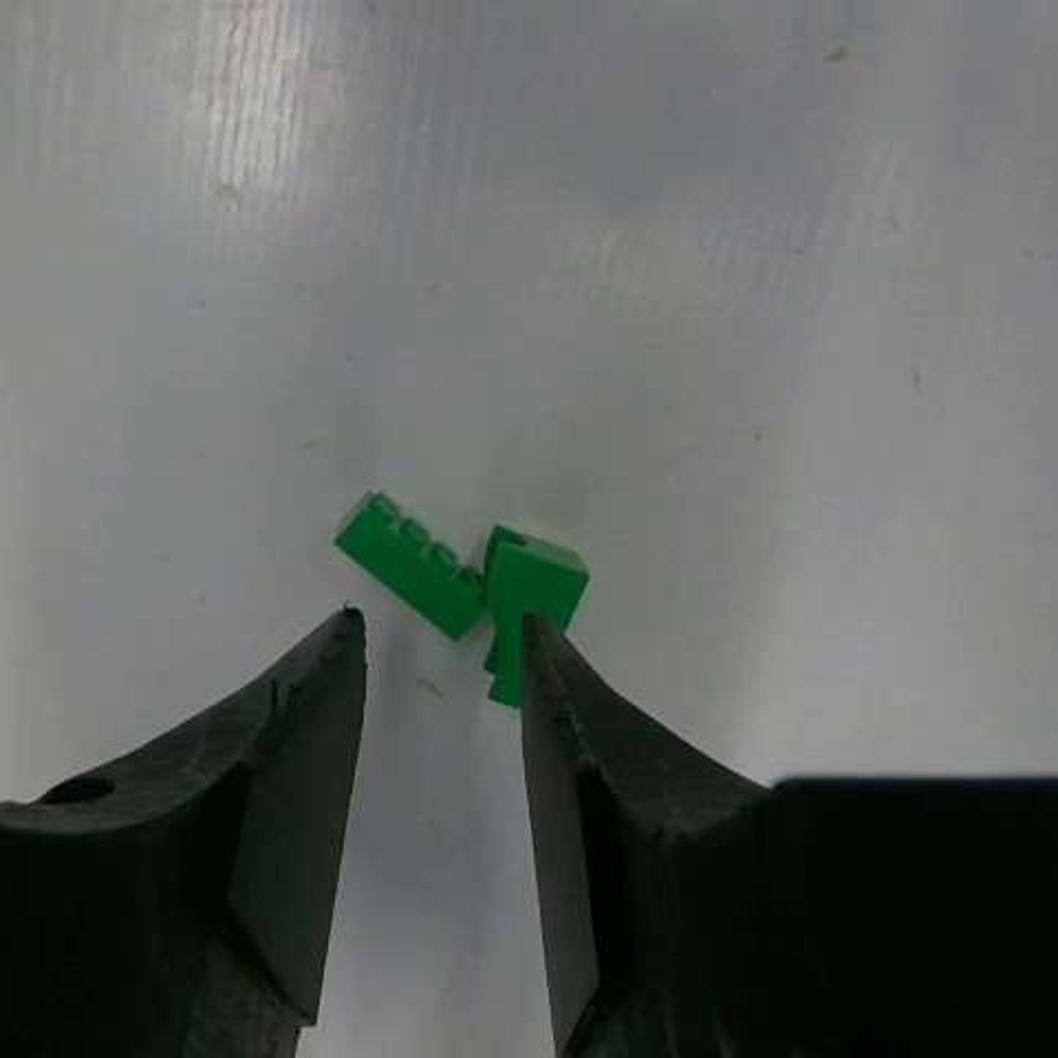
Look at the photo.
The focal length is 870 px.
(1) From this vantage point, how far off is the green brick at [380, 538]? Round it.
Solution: 7 inches or so.
